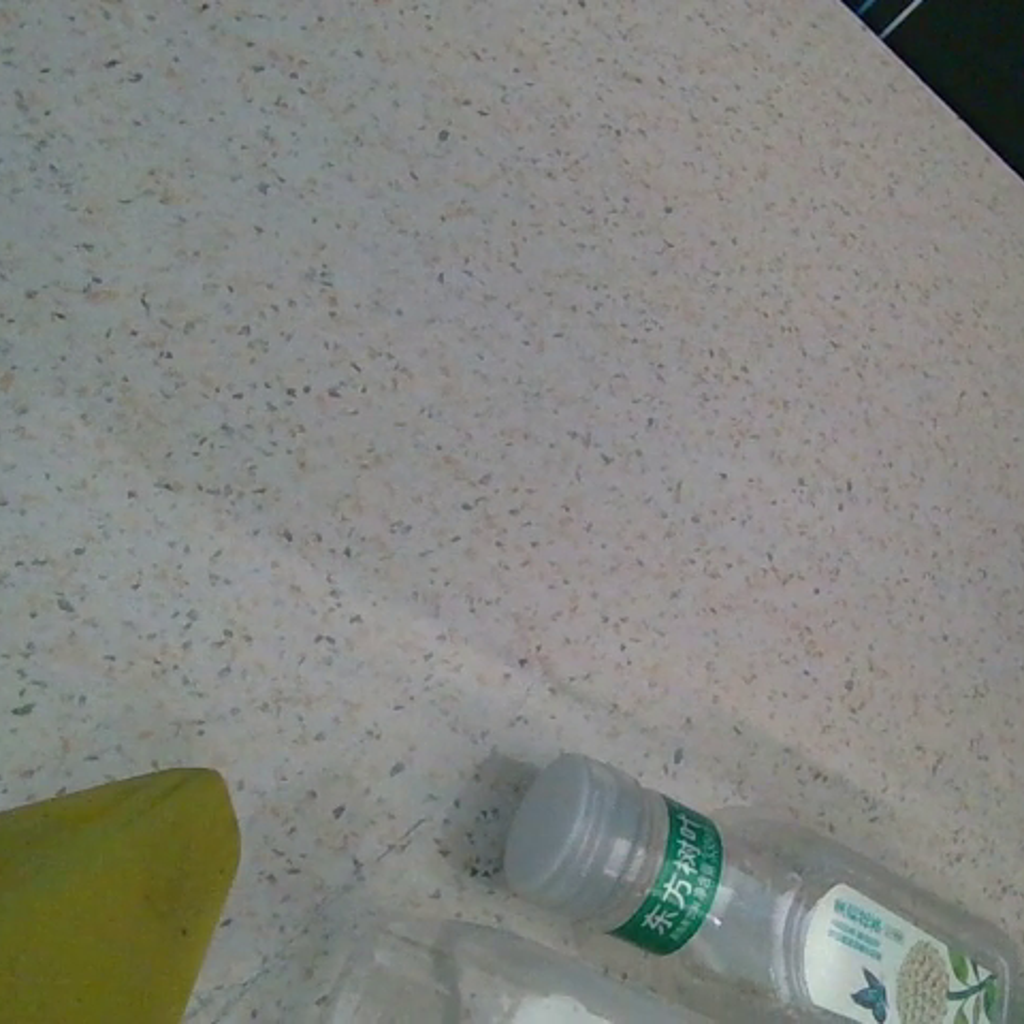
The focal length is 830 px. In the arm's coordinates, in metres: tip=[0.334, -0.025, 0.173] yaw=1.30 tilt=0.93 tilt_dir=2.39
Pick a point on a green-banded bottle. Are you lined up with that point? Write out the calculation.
Green-banded bottle: at (758, 897)
Going straight down, the gripper lands at: (328, 795)
Gap right in the picture ≈ 0.104 m
Gap up in the picture ≈ -0.025 m
Picture right, in the arm's axes = (cos(yaw), sin(yaw)) = (cos(1.30), sin(1.30)) = (0.267, 0.964)
Picture up, in the arm's axes = (-sin(yaw), cos(yaw)) = (-0.964, 0.267)
Move = gap right × picture right + gap up × picture up = 0.104 × (0.267, 0.964) + (-0.025) × (-0.964, 0.267) = (0.052, 0.094) m
Goal = tip + move = (0.334, -0.025) + (0.052, 0.094) = (0.386, 0.069) m
Distance to move = √(0.052² + 0.094²) = 0.107 m
Lined up (within 0.02 m)? 0.107 ≥ 0.02, so no
